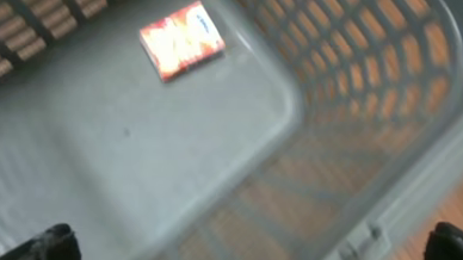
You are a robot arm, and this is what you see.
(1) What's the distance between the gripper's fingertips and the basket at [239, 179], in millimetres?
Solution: 329
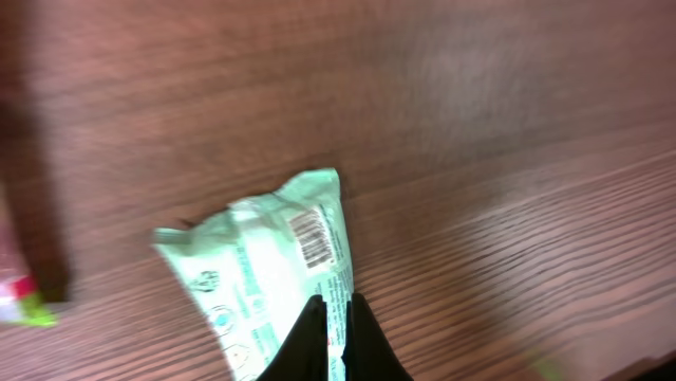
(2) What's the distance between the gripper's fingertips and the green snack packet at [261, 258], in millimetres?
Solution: 65
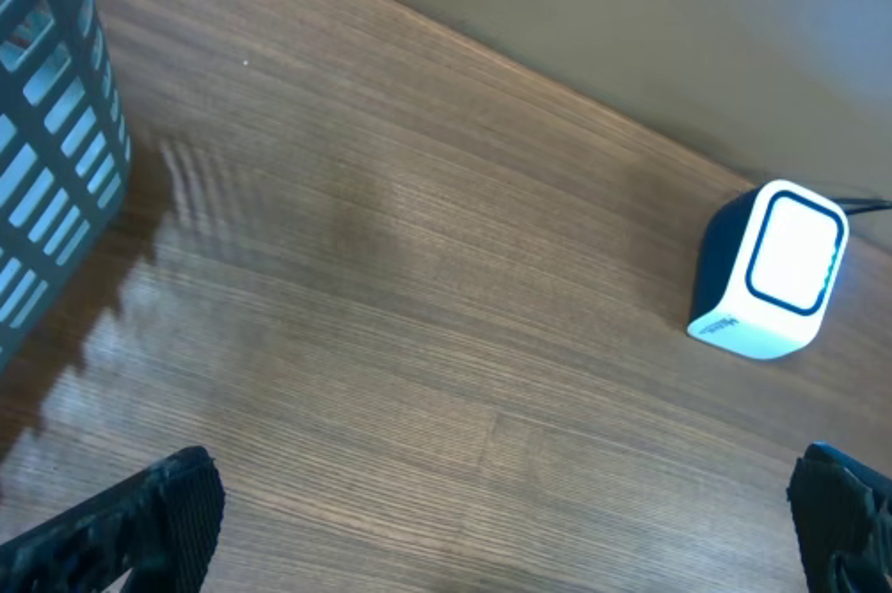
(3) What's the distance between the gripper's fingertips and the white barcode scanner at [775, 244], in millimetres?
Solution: 390
